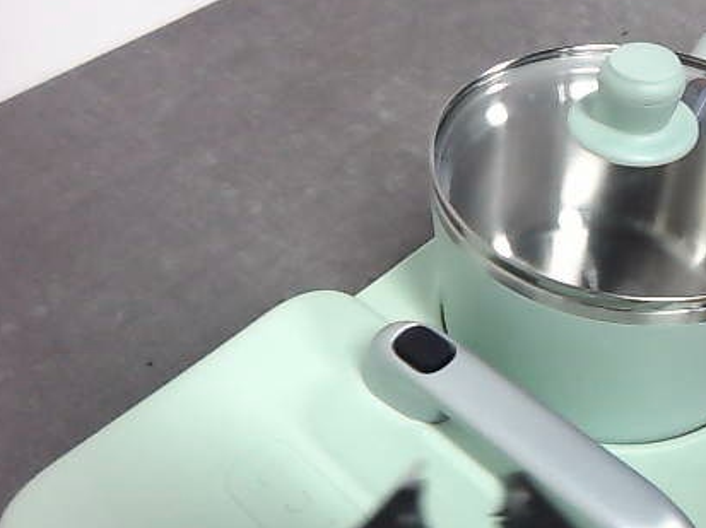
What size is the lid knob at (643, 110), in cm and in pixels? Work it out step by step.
Actual size ≈ 4.2 cm
Edge pixels: (608, 159), (679, 61)
Size in pixels = √((679 − 608)² + (159 − 61)²) = 121 px
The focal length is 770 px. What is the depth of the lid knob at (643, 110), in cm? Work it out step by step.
Distance from the camera = focal length × actual size / size in pixels = 770 × 4.2 / 121 = 26.7 cm
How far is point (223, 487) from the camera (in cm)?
28.4
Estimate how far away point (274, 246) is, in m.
0.483
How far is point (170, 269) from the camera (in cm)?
47.1
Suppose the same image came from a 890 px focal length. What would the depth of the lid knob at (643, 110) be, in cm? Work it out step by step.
Distance from the camera = focal length × actual size / size in pixels = 890 × 4.2 / 121 = 30.9 cm
